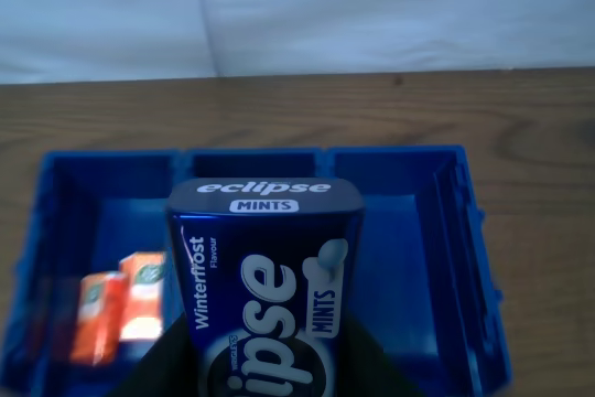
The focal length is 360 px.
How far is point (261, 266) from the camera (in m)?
0.064
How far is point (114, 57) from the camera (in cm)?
34.9
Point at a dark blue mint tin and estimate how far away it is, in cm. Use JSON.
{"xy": [268, 275], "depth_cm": 6.5}
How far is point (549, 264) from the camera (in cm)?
30.6
